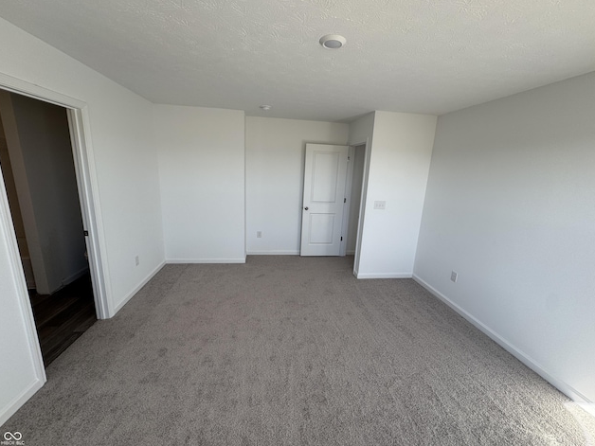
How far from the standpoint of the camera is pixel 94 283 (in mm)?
2426

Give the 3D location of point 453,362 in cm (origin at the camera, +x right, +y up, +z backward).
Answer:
(135, -121, -211)

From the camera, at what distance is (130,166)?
2843mm

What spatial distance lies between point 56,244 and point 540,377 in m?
5.16

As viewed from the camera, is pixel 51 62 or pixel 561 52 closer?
pixel 561 52

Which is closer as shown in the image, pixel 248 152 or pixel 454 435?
pixel 454 435

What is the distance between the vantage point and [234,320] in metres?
2.56

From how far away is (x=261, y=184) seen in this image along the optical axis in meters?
4.26

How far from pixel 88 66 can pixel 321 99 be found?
2185 mm

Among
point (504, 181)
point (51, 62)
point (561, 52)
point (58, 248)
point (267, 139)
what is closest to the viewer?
point (561, 52)

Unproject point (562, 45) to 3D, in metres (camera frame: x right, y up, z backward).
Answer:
(1.54, 1.03, -1.41)

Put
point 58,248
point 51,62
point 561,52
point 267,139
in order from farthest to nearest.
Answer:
point 267,139 > point 58,248 > point 51,62 > point 561,52

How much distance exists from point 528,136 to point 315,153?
2649 millimetres

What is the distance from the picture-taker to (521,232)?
7.20ft

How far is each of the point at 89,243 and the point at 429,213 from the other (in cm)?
402

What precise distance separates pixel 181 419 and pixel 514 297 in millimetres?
2886

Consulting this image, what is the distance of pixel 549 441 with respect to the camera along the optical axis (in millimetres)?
1499

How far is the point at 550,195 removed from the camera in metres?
1.97

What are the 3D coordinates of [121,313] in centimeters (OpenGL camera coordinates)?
(-187, -97, -259)

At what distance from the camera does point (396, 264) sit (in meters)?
3.74

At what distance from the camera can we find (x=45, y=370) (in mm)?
1791

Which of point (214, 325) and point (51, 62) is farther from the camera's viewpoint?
point (214, 325)

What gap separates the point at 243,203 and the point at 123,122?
1746 mm
